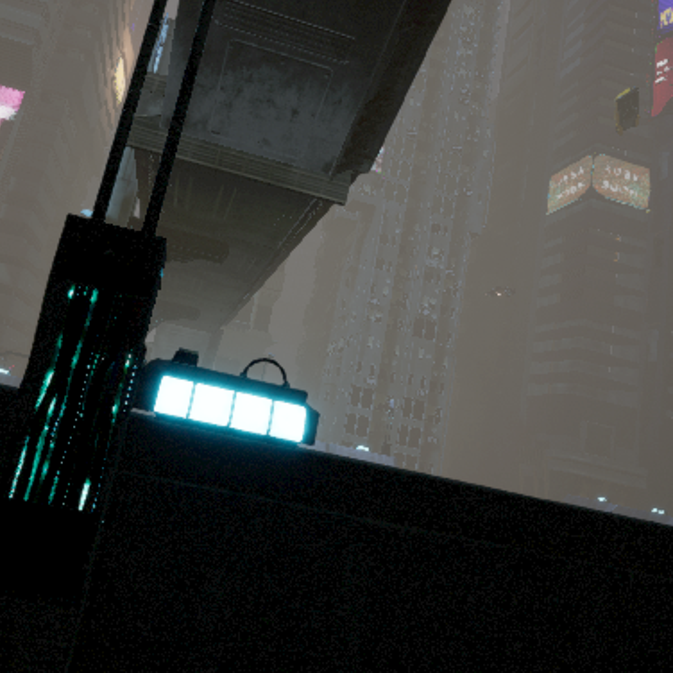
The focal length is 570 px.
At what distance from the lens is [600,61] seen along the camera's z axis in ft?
264

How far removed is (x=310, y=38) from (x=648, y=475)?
241ft

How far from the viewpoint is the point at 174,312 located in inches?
1269

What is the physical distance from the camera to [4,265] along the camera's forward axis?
53.4 metres

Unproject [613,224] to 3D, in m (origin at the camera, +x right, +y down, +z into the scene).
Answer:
(34.67, -14.48, 77.03)

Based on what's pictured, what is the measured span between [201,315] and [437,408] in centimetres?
3874

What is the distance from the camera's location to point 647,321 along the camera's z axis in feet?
251

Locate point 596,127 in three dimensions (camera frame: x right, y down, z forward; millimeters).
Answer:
(33736, -27580, 78318)

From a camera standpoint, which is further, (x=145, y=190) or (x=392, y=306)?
(x=392, y=306)

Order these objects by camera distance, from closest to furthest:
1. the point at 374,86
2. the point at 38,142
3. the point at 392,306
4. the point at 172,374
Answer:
1. the point at 172,374
2. the point at 374,86
3. the point at 38,142
4. the point at 392,306

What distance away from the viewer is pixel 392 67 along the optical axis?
11.9 meters

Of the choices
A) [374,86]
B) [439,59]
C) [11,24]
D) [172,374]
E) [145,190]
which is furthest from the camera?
[439,59]

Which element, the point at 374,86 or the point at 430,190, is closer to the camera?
the point at 374,86

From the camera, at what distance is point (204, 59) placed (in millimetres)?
11454

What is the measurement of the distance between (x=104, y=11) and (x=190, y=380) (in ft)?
238

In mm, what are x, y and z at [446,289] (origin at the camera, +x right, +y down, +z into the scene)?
(12699, -5785, 69700)

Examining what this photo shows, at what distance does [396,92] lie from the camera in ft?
40.7

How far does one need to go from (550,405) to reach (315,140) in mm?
69329

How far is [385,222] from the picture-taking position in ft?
218

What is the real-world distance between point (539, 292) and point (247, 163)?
248 ft

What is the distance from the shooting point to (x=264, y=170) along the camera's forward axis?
13260 millimetres

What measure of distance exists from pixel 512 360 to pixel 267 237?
68005 mm
